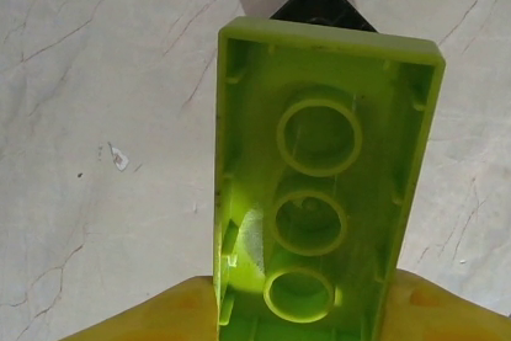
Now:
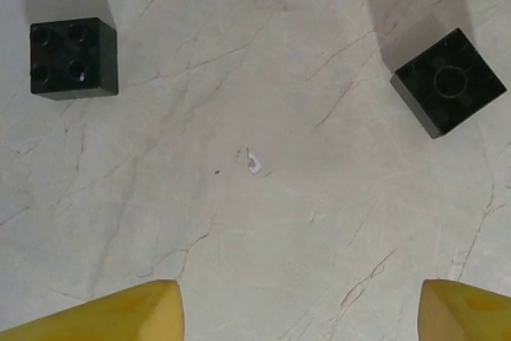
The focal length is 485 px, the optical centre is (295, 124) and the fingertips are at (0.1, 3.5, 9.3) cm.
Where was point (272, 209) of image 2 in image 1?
[150, 206]
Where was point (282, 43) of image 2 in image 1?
[129, 15]
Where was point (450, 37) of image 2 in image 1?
out of view
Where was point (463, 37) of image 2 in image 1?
out of view
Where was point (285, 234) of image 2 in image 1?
[168, 231]
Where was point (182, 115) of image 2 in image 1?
[27, 116]
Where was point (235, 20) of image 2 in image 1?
out of view
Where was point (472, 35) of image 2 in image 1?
out of view
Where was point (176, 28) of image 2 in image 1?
out of view
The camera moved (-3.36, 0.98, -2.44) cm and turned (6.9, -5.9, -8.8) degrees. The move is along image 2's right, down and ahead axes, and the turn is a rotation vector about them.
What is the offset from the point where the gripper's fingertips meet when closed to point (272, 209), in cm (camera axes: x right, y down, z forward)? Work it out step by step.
In image 1: (150, 206)
Lens distortion: small
Corrected for the turn = (150, 206) rotated by (-6.9, 5.9, 8.8) degrees = (185, 245)
Parallax in x = 185 - 272 = -87 px
Pixels from centre = 185 - 295 = -110 px
Depth = (focal length * move right - pixels from centre * move ahead) / parallax = (485 * (-3.36) - (-110) * (-2.44)) / (-87) = (-1629.6 - 268.4) / (-87) = -1898 / (-87) = 21.8 cm
Right of the camera = (x - centre x) * depth / focal length = (272 - 295) * 21.8 / 485 = -1.0 cm
Down from the camera = (y - centre y) * depth / focal length = (209 - 124) * 21.8 / 485 = 3.8 cm
From the fingertips = (right, down, depth) - fingertips = (-1.0, 3.8, 21.8) - (0.1, 3.5, 9.3) = (-1.1, 0.3, 12.5) cm
Between the fingers? no
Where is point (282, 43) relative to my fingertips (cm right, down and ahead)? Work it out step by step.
In image 1: (129, 15)
Lens distortion: small
Corrected for the turn = (129, 15) rotated by (-6.9, 5.9, 8.8) degrees = (199, 58)
Parallax in x = 199 - 282 = -83 px
Pixels from centre = 199 - 295 = -96 px
Depth = (focal length * move right - pixels from centre * move ahead) / parallax = (485 * (-3.36) - (-96) * (-2.44)) / (-83) = (-1629.6 - 234.24) / (-83) = -1863.84 / (-83) = 22.5 cm
Right of the camera = (x - centre x) * depth / focal length = (282 - 295) * 22.5 / 485 = -0.6 cm
Down from the camera = (y - centre y) * depth / focal length = (43 - 124) * 22.5 / 485 = -3.8 cm
From the fingertips = (right, down, depth) - fingertips = (-0.6, -3.8, 22.5) - (0.1, 3.5, 9.3) = (-0.7, -7.3, 13.2) cm
Between the fingers? no
